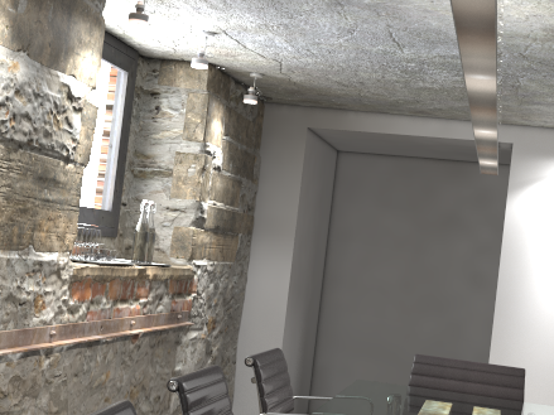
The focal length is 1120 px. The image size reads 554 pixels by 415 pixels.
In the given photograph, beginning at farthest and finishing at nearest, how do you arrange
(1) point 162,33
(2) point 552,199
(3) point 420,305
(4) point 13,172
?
(3) point 420,305
(2) point 552,199
(1) point 162,33
(4) point 13,172

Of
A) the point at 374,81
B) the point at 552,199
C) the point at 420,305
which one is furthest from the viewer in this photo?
the point at 420,305

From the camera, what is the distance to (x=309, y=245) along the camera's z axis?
7719mm

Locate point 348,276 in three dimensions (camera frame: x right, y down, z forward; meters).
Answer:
(0.54, 0.52, 8.42)

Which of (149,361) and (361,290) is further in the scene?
(361,290)

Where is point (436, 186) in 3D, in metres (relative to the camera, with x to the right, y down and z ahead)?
(1.18, -0.16, 8.33)

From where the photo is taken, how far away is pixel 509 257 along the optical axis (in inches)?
270

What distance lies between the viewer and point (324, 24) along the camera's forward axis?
4580 mm

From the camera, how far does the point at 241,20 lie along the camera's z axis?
4.70 metres

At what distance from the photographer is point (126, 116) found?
5.72m

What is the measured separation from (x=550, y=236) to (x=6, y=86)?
420 cm

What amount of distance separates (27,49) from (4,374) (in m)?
1.07

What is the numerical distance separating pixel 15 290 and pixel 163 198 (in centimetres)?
219

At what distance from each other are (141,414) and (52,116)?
1907 millimetres

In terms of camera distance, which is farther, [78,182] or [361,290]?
[361,290]

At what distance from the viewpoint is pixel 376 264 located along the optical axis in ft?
27.5

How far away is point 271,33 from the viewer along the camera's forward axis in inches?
193

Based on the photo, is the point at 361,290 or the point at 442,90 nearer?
the point at 442,90

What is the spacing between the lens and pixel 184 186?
5.89 meters

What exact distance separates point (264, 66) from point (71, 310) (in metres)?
2.05

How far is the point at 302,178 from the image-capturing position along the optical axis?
23.5 feet

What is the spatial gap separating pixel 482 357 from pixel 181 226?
3.22 meters

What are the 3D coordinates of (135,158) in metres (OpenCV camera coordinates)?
(-0.75, -0.26, 5.92)
